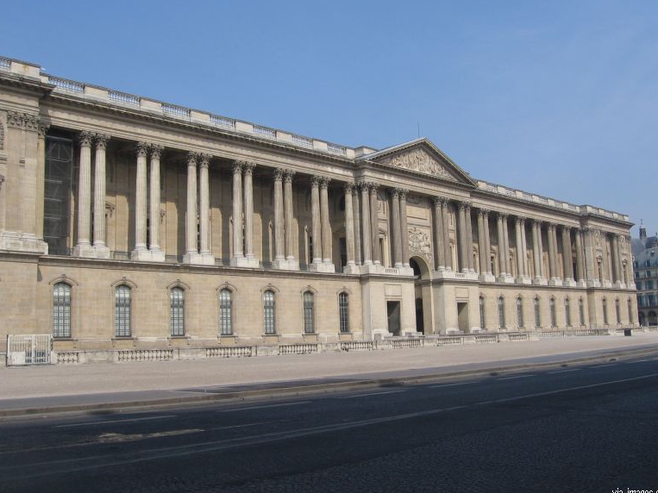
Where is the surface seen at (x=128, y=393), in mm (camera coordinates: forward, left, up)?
(19072, 5721, -4186)

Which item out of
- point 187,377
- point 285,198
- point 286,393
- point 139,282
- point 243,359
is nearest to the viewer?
point 286,393

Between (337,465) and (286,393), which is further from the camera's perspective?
(286,393)

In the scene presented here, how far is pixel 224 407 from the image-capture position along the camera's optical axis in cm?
1635

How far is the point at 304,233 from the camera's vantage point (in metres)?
56.2

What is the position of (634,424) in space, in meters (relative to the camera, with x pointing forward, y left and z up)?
(11.40, -5.18, -3.02)

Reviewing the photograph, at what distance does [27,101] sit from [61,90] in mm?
2849

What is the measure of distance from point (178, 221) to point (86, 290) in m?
9.96

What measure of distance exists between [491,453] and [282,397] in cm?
1002

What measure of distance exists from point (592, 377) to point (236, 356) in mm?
22246

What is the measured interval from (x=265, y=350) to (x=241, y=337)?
777 cm

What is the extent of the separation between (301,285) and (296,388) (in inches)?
1289

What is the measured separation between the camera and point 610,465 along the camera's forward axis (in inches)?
324

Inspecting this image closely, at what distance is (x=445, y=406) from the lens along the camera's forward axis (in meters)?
14.8

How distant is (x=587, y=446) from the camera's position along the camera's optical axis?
949 cm

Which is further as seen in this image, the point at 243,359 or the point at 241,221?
the point at 241,221

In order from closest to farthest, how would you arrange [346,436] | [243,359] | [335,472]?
[335,472] < [346,436] < [243,359]

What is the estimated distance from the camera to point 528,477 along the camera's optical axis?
25.3 feet

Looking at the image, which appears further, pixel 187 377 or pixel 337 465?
pixel 187 377

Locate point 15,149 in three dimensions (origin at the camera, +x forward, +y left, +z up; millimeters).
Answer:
(37565, 17608, 5457)

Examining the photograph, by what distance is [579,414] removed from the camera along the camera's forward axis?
12.8m

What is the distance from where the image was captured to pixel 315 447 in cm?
979

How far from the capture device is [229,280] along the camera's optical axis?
47557mm
